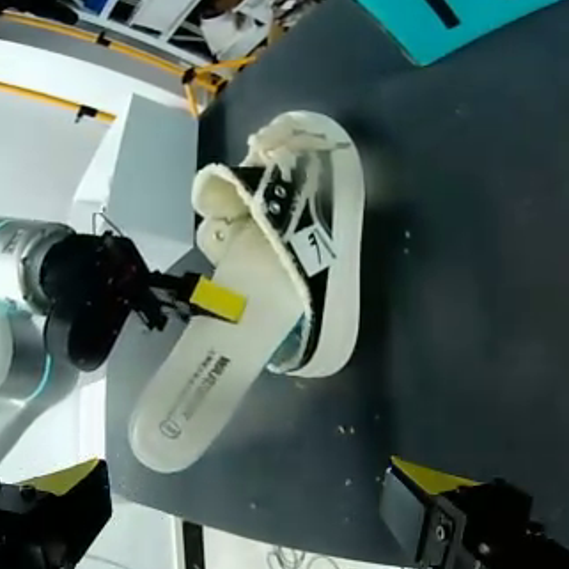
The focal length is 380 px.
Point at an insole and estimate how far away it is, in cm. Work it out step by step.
Position in the image: (197, 389)
Edges: (183, 334), (258, 374)
Size in pixels = √((258 - 183)² + (374 - 334)²) = 85 px
True size ≈ 6.3 cm
Distance from the camera = focal length × true size / size in pixels = 380 × 6.3 / 85 = 28.2 cm
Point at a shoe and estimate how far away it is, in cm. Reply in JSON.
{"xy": [300, 179], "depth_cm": 27.9}
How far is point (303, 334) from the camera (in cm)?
27.3
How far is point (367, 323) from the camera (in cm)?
28.5
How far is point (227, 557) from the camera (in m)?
1.520
